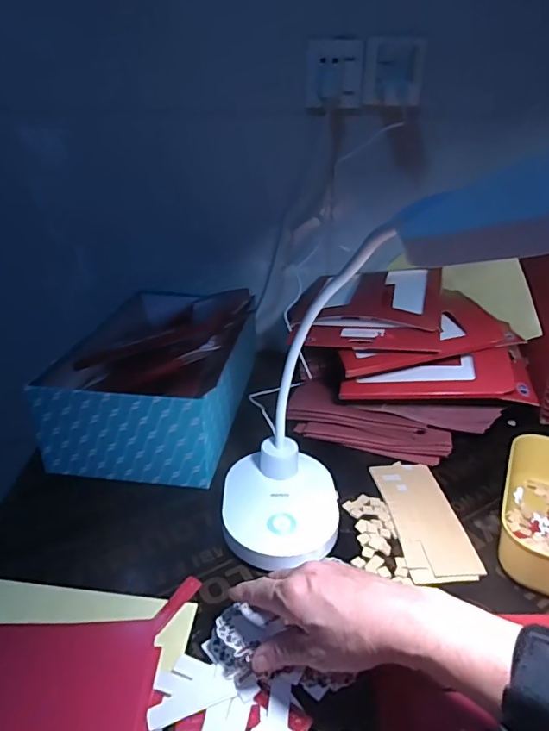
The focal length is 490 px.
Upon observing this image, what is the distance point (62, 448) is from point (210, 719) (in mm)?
332

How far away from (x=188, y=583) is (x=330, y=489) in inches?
6.87

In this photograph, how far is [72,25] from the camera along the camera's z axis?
0.69 meters

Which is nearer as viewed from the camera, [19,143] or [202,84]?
[19,143]

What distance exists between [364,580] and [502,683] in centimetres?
10.2

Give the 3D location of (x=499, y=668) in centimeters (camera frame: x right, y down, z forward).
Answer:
(12.4, 16.7, 27.0)

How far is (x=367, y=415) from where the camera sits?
660 millimetres

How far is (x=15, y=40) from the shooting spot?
2.153 feet

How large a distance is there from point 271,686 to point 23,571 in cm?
25.5

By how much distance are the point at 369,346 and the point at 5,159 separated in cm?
56.9

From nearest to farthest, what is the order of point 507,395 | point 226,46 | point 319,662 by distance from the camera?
point 319,662, point 507,395, point 226,46

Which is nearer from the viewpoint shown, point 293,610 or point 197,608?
point 293,610

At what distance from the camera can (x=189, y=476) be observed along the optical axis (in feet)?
1.83

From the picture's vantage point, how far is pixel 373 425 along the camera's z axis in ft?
2.13

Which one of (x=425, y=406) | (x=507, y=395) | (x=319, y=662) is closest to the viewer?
(x=319, y=662)

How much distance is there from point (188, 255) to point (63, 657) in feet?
2.13

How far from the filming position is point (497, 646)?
28.4 cm

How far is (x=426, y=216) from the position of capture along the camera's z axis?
26.9 cm

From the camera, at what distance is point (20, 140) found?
69.8 centimetres

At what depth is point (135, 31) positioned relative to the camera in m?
0.73

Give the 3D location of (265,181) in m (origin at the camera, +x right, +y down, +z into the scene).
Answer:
(-0.016, -0.328, 0.874)

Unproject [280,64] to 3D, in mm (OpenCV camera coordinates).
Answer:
(11, -494, 804)

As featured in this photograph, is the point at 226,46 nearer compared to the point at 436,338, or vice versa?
the point at 436,338
